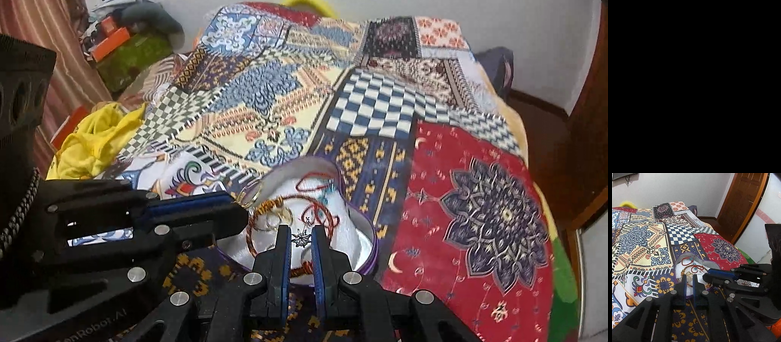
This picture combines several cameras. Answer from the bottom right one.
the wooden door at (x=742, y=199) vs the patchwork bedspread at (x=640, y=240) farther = wooden door
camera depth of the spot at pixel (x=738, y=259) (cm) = 24.6
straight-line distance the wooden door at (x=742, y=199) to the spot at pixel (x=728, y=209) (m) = 0.468
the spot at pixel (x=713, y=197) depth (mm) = 1415
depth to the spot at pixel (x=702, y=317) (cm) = 12.5
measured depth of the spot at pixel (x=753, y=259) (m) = 0.901
